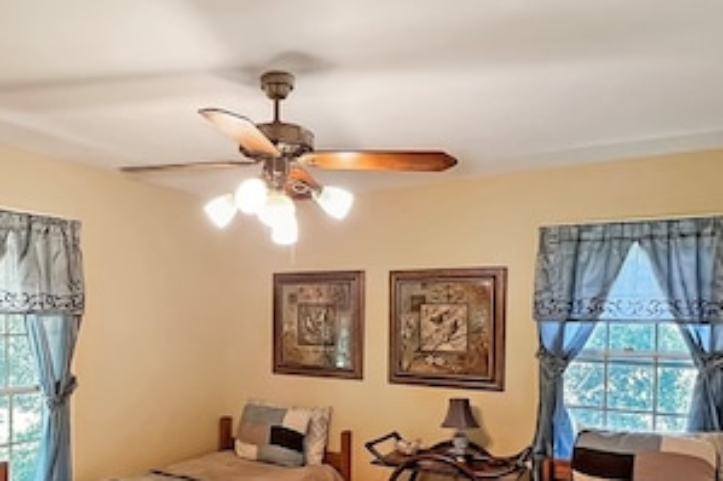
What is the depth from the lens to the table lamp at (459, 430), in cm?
369.1
